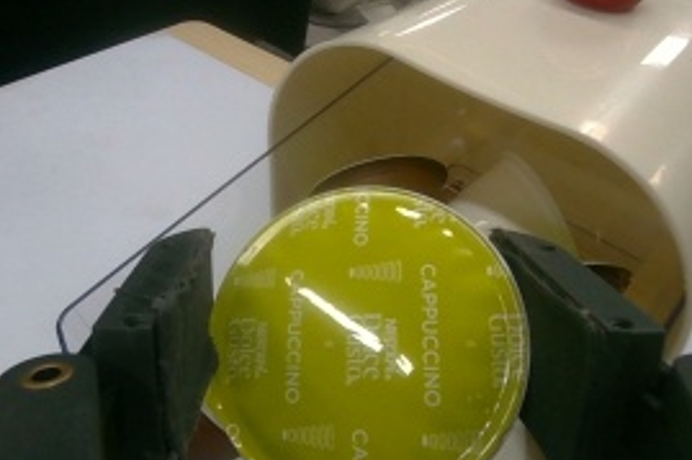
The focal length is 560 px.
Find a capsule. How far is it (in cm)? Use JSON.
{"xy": [366, 350], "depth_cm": 8.7}
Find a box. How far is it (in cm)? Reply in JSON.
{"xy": [554, 91], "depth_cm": 12.3}
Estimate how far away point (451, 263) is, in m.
0.087
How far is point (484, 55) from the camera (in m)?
0.134
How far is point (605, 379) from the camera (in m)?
0.071
